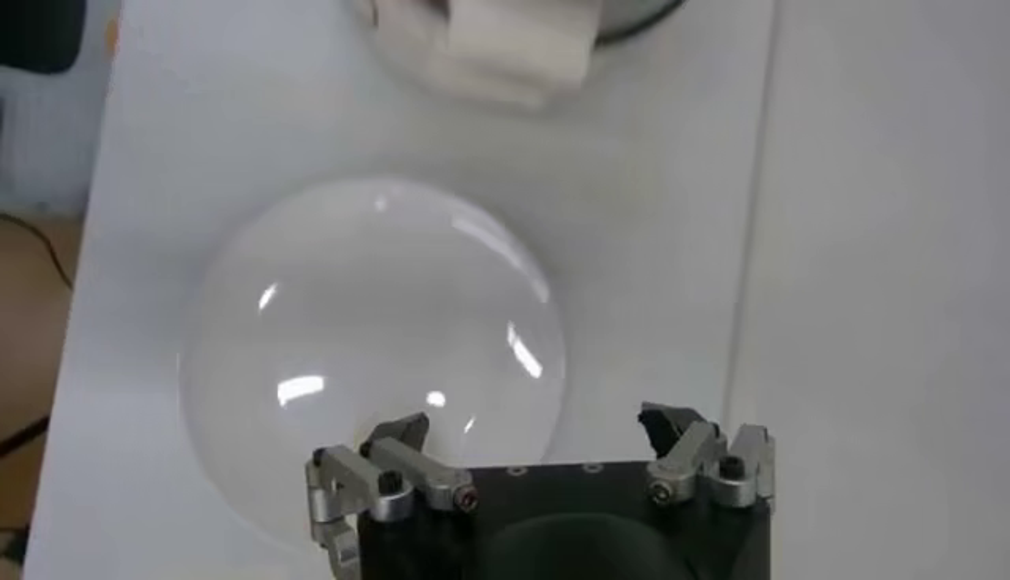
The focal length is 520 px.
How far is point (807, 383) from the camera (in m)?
0.593
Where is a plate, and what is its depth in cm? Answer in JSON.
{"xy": [373, 355], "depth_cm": 44.7}
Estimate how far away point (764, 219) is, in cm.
57.5
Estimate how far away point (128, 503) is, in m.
0.398
